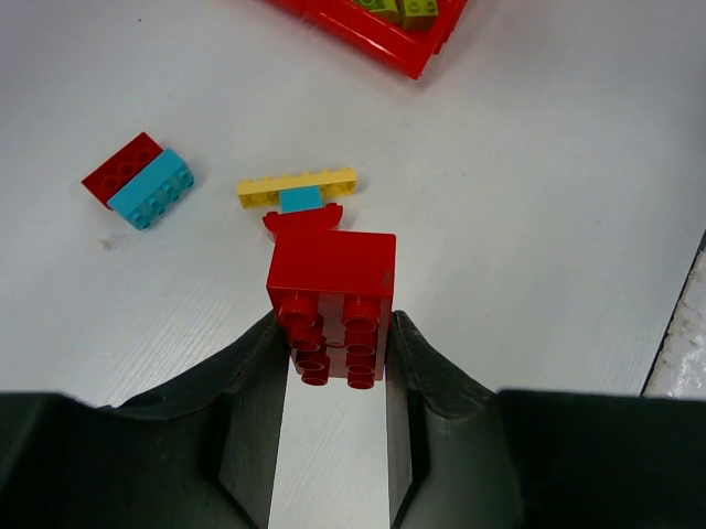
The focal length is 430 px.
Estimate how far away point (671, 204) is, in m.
0.401
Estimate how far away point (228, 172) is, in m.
0.367
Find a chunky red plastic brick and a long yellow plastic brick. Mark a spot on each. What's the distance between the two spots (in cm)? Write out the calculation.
Chunky red plastic brick: at (108, 179), depth ≈ 33.4 cm
Long yellow plastic brick: at (256, 193), depth ≈ 33.5 cm
Offset in the image plane ≈ 11.7 cm
Depth offset = 33.5 − 33.4 = 0.1 cm
Straight-line distance = √(offset in the image plane² + depth offset²) = √(11.7² + 0.1²) = 11.7 cm
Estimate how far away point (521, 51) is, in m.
0.424
